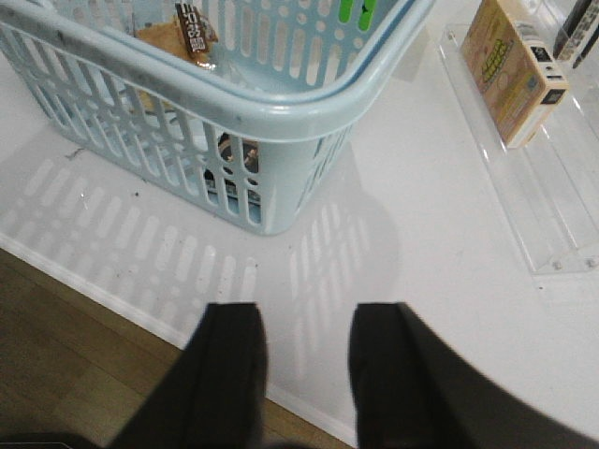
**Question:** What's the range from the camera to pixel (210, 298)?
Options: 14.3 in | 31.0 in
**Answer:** 14.3 in

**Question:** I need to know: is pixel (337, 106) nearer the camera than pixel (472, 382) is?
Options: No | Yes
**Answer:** No

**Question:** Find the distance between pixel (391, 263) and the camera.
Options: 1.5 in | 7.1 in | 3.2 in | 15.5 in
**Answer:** 15.5 in

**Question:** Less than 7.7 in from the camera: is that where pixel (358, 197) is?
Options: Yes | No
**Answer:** No

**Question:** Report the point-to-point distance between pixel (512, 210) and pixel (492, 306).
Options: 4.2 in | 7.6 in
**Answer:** 4.2 in

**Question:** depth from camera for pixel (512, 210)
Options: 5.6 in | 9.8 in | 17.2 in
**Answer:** 17.2 in

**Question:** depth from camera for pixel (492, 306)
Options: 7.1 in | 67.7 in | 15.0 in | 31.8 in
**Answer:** 15.0 in

